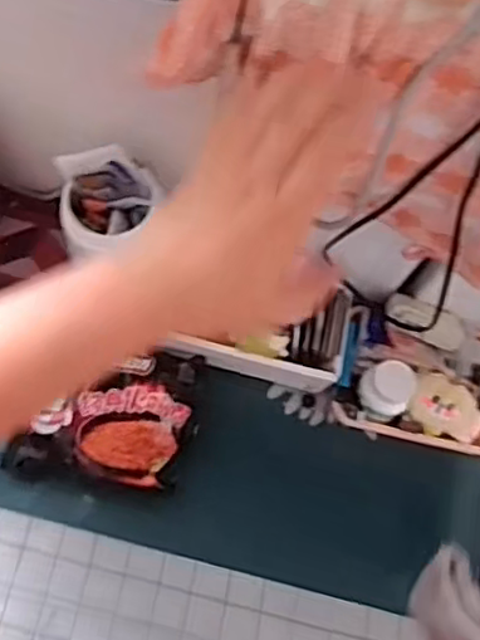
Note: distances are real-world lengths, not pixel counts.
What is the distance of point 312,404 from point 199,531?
170 millimetres

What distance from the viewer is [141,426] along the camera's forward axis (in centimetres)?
72.9

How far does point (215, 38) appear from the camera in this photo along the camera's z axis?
17.64 inches

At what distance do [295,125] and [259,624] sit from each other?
1.702ft

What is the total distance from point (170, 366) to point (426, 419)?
24.9 cm

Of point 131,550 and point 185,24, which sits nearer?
point 185,24

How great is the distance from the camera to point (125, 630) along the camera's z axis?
0.714 meters

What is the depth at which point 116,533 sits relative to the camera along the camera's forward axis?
0.749 metres

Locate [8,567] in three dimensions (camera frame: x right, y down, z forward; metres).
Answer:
(-0.219, 0.229, 0.713)

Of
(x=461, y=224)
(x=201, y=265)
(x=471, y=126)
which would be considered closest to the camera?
(x=201, y=265)

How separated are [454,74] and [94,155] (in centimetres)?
35.5

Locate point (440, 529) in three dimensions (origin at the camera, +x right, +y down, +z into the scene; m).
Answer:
(0.194, 0.202, 0.793)

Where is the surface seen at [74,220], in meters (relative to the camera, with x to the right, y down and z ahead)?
(-0.159, -0.096, 0.693)

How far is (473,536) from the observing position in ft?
2.650

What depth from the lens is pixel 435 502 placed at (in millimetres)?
799

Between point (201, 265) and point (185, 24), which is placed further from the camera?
point (185, 24)

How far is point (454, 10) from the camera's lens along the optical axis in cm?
41.0

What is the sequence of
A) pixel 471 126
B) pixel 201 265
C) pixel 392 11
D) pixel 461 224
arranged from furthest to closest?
pixel 461 224
pixel 471 126
pixel 392 11
pixel 201 265

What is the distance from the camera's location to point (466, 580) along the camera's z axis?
1.412 ft

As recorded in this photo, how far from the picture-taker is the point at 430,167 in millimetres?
506

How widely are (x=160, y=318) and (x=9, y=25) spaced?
16.32 inches

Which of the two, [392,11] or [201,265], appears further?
[392,11]

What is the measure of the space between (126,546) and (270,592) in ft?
0.462
